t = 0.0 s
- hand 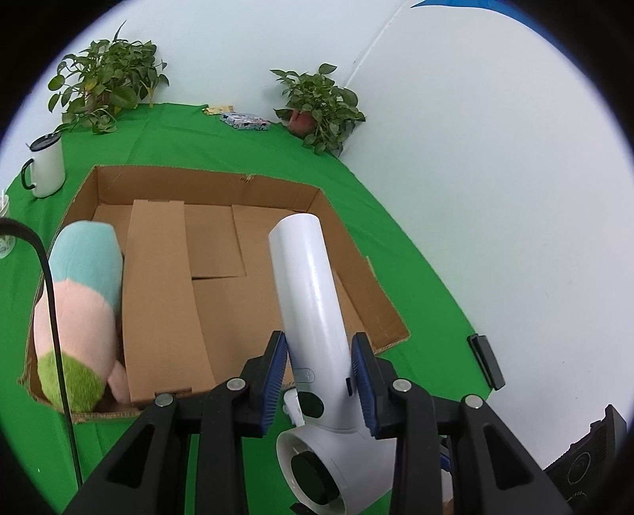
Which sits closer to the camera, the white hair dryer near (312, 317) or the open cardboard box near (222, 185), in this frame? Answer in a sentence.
Depth-wise, of the white hair dryer near (312, 317) and the open cardboard box near (222, 185), the nearer is the white hair dryer.
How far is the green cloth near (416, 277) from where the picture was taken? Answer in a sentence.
The green cloth near (416, 277) appears at a camera distance of 628 millimetres.
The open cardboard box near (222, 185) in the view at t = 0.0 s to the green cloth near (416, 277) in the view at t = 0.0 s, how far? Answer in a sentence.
The open cardboard box near (222, 185) in the view at t = 0.0 s and the green cloth near (416, 277) in the view at t = 0.0 s sit about 525 millimetres from each other.
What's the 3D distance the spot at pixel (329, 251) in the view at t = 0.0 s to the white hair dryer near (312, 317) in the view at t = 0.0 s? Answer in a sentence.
The direct distance between the spot at pixel (329, 251) in the view at t = 0.0 s and the white hair dryer near (312, 317) in the view at t = 0.0 s works out to 368 millimetres.
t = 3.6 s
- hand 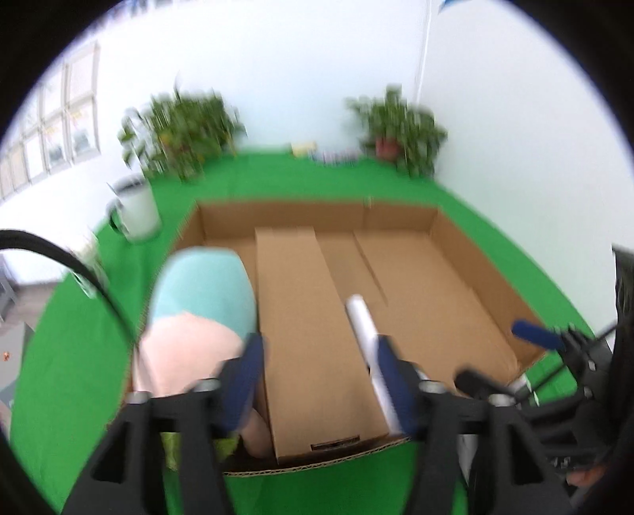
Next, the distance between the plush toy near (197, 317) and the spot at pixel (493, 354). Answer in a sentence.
Measured point to point, the plush toy near (197, 317) and the spot at pixel (493, 354) are 351 millimetres apart.
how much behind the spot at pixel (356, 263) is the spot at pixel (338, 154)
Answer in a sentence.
The difference in camera distance, the spot at pixel (338, 154) minus the spot at pixel (356, 263), is 531 millimetres.
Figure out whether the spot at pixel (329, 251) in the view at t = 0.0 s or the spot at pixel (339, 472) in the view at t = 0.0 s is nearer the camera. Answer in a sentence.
Out of the spot at pixel (339, 472) in the view at t = 0.0 s and the spot at pixel (329, 251) in the view at t = 0.0 s, closest to the camera is the spot at pixel (339, 472) in the view at t = 0.0 s.
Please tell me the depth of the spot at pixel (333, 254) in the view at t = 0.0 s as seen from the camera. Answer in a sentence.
The distance between the camera and the spot at pixel (333, 254) in the view at t = 0.0 s comes out to 458 millimetres.
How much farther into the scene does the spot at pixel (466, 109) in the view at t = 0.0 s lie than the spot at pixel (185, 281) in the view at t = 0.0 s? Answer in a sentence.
The spot at pixel (466, 109) in the view at t = 0.0 s sits deeper in the scene than the spot at pixel (185, 281) in the view at t = 0.0 s, by 326 millimetres.
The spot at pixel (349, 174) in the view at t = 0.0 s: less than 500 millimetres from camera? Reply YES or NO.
NO
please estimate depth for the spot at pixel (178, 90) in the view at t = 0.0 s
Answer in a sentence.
The spot at pixel (178, 90) in the view at t = 0.0 s has a depth from the camera of 703 millimetres.
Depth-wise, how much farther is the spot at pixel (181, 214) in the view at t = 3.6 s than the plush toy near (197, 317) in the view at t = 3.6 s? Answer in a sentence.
Relative to the camera, the spot at pixel (181, 214) in the view at t = 3.6 s is deeper than the plush toy near (197, 317) in the view at t = 3.6 s by 328 millimetres.
